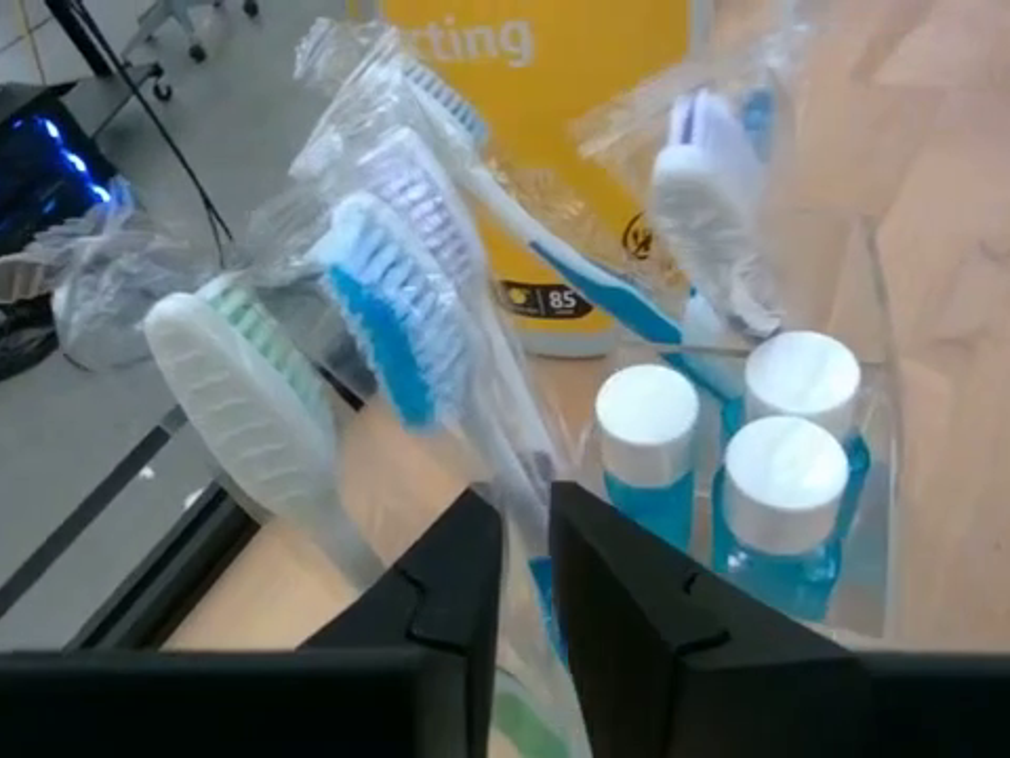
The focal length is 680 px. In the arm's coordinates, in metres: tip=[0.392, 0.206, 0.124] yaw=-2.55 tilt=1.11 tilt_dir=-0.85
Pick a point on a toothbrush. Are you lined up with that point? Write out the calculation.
Toothbrush: at (247, 386)
Going straight down, the gripper lands at: (603, 730)
Offset right in the image ≈ -0.021 m
Offset up in the image ≈ -0.013 m, ignoring height (the point only appears above the landing spot because of the viewpoint)
Image right, in the arm's axes = (cos(yaw), sin(yaw)) = (cos(-2.55), sin(-2.55)) = (-0.830, -0.558)
Image up, in the arm's axes = (-sin(yaw), cos(yaw)) = (0.558, -0.830)
Move = offset right × image right + offset up × image up = -0.021 × (-0.830, -0.558) + (-0.013) × (0.558, -0.830) = (0.010, 0.023) m
Goal = tip + move = (0.392, 0.206) + (0.010, 0.023) = (0.402, 0.229) m
Distance to move = √(0.010² + 0.023²) = 0.025 m
Lined up (within 0.02 m)? 0.025 ≥ 0.02, so no
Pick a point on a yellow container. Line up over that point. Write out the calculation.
Yellow container: at (537, 60)
Going straight down, the gripper lands at: (603, 730)
Offset right in the image ≈ 0.017 m, ignoring height (the point only appears left of the landing spot because of the viewpoint)
Offset up in the image ≈ 0.131 m
Image right, in the arm's axes = (cos(yaw), sin(yaw)) = (cos(-2.55), sin(-2.55)) = (-0.830, -0.558)
Image up, in the arm's axes = (-sin(yaw), cos(yaw)) = (0.558, -0.830)
Move = offset right × image right + offset up × image up = 0.017 × (-0.830, -0.558) + 0.131 × (0.558, -0.830) = (0.059, -0.118) m
Goal = tip + move = (0.392, 0.206) + (0.059, -0.118) = (0.451, 0.088) m
Distance to move = √(0.059² + (-0.118)²) = 0.132 m
Already lined up (within 0.02 m)? 0.132 ≥ 0.02, so no
